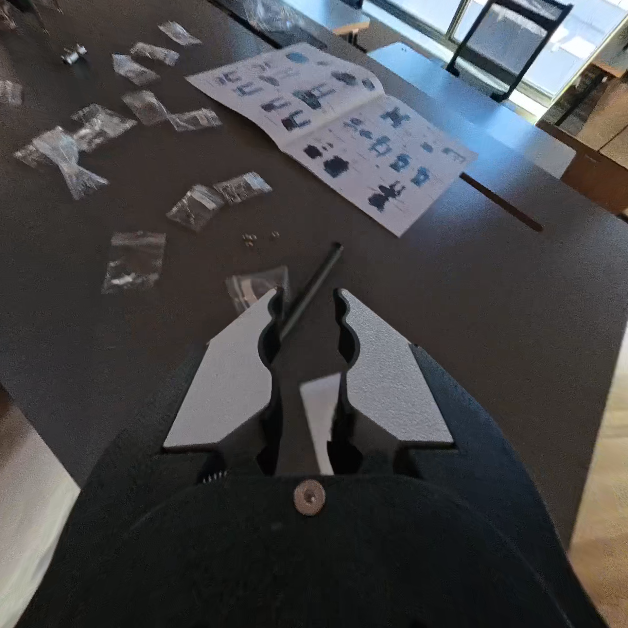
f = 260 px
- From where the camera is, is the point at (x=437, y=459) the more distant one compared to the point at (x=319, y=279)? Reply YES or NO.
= NO
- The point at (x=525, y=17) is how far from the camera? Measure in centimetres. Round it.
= 153
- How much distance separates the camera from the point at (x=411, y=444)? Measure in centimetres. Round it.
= 6
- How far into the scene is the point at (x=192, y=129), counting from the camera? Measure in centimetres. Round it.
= 36
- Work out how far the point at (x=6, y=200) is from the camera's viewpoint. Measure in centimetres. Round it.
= 26
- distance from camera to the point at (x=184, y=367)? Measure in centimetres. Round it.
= 8
